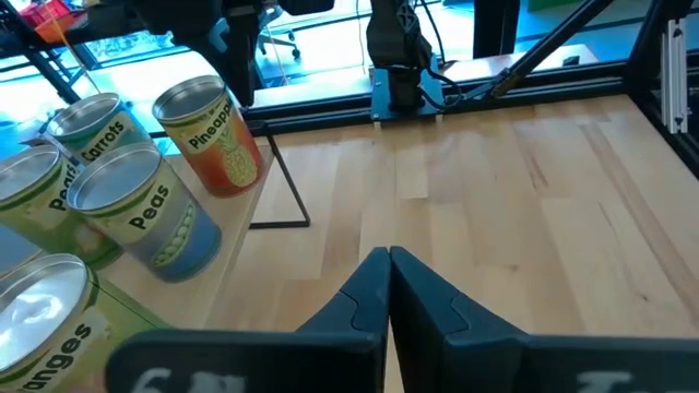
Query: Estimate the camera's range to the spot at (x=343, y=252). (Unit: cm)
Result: 47.0 cm
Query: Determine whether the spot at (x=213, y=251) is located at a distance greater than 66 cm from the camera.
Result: Nope
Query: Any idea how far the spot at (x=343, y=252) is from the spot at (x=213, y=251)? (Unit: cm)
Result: 19.5 cm
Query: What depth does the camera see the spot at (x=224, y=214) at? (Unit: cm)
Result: 34.7 cm
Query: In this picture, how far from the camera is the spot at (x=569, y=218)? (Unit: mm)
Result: 435 mm
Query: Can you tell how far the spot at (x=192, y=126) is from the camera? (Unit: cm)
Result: 30.0 cm
